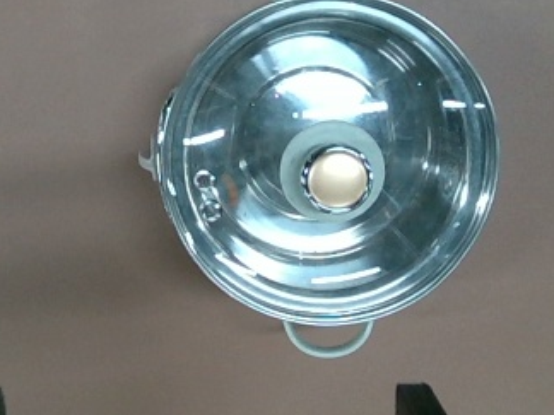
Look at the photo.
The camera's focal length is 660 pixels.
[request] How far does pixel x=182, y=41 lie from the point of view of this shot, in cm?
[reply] About 58 cm.
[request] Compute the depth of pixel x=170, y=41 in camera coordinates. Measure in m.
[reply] Approximately 0.58 m.
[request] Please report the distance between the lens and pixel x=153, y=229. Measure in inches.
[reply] Estimated at 24 in.
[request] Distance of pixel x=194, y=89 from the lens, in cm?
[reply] Estimated at 47 cm.
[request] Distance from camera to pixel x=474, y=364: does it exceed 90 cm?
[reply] No
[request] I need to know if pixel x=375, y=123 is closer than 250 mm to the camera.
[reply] No
